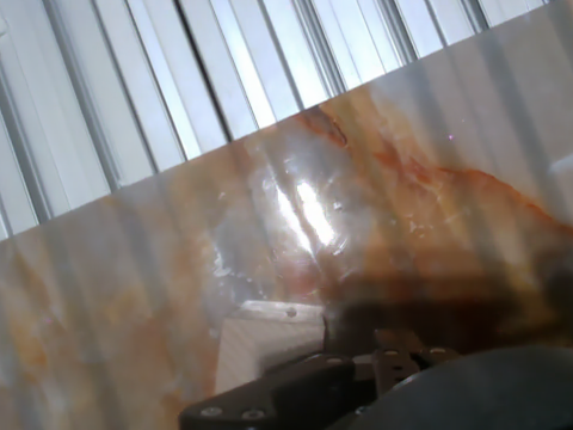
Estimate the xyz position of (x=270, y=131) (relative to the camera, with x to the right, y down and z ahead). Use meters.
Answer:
(-0.009, -0.048, 0.312)

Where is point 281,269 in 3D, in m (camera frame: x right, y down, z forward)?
(-0.003, 0.031, 0.306)

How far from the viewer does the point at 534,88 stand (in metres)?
0.305

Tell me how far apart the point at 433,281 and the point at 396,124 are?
0.299 feet

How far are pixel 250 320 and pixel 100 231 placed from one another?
11.4 centimetres

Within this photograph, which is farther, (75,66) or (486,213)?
(75,66)

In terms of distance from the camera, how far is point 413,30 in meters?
0.313

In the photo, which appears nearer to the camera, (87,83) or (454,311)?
(454,311)

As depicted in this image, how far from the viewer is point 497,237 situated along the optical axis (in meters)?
0.299

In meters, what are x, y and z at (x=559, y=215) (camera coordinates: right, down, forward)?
(0.153, 0.000, 0.298)

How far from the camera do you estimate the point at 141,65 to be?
0.321 metres

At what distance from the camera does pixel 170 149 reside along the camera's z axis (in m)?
0.316

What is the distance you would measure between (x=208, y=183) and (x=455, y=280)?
15.0 cm

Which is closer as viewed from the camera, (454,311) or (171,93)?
(454,311)

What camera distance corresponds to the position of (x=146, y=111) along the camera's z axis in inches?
12.55

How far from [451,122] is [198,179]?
0.149 m

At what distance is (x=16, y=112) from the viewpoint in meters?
0.323

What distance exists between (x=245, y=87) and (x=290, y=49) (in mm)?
35

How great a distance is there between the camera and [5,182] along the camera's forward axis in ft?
1.051

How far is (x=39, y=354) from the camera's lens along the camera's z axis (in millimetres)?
310
